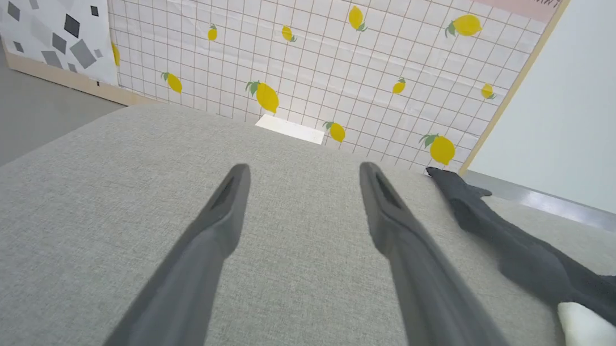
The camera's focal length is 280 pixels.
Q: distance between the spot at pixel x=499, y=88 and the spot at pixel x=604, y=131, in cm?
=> 50.8 cm.
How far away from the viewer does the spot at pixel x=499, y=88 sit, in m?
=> 0.744 m.
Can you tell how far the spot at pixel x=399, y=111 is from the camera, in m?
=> 0.829 m.
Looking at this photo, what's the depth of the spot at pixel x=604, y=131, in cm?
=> 91.8 cm.
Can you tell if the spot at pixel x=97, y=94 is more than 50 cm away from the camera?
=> Yes.
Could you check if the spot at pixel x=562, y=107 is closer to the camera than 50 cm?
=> No.
